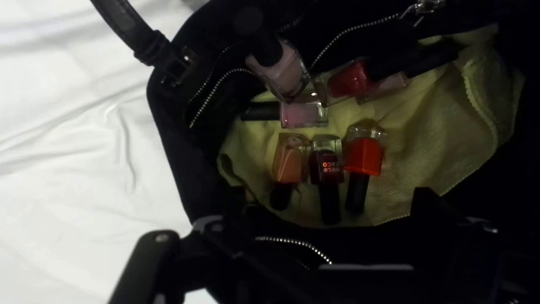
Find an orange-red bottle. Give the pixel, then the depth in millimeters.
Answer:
[363,156], 285 millimeters

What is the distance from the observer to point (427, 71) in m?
0.241

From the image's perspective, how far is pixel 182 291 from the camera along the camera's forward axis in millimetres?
113

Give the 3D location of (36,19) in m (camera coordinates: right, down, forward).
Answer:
(-0.224, -0.128, 0.295)

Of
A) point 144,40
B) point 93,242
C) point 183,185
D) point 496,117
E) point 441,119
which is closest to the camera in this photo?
point 144,40

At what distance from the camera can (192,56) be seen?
0.182m

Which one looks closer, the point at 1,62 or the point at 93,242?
the point at 1,62

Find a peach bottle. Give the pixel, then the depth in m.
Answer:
(289, 163), 0.304 m

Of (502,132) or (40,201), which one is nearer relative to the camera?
(502,132)

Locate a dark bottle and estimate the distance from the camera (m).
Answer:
(327,166), 0.298 m

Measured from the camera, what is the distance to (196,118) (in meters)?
0.218

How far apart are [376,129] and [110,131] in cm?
28.2

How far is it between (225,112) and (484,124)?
0.610ft

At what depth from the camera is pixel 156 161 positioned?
0.357 metres

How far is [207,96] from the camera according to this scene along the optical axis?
0.708 feet

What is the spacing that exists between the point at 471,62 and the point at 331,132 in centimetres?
13.1

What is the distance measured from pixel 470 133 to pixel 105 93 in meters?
0.335

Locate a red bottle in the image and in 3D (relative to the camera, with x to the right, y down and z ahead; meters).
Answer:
[347,80], at (0.059, -0.057, 0.242)

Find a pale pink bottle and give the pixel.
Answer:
(287,71)

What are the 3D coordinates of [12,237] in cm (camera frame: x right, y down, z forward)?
(-35.1, 11.4, 42.0)

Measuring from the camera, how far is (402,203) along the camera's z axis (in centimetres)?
26.5

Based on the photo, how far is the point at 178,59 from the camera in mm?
171
